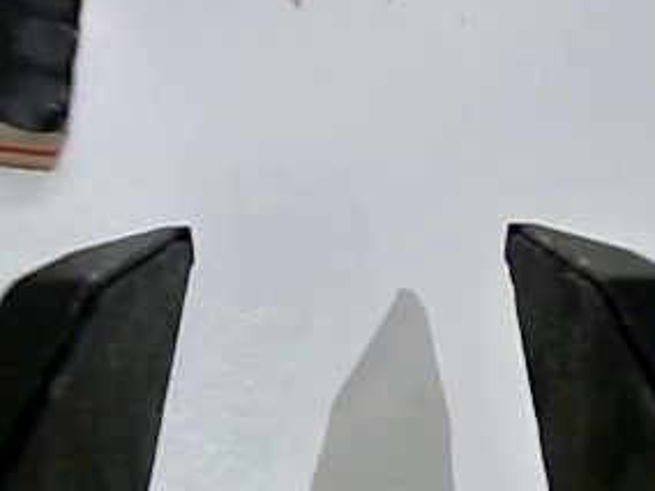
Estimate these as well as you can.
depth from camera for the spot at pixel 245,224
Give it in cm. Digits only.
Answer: 11.1
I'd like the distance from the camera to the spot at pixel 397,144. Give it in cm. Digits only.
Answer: 12.7
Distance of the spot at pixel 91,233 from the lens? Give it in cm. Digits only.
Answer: 10.0
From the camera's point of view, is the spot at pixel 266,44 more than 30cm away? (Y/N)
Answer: N.
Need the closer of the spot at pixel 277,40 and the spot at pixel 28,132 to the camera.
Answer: spot at pixel 28,132
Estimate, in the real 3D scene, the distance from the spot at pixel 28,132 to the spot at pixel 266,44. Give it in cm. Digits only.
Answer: 4.6
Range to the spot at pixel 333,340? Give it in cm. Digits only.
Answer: 11.0
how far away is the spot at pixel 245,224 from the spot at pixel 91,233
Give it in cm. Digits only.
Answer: 2.3
